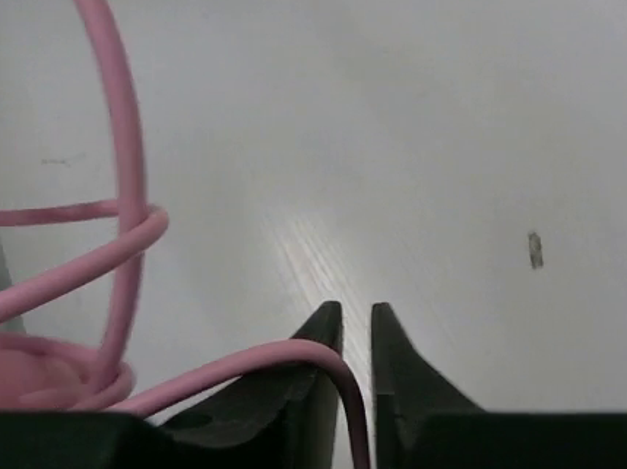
- depth reading for the spot at (x=366, y=266): 45 cm
- depth reading for the spot at (x=424, y=27): 54 cm
- depth reading for the spot at (x=412, y=295): 44 cm
- depth reading for the spot at (x=282, y=411): 8 cm
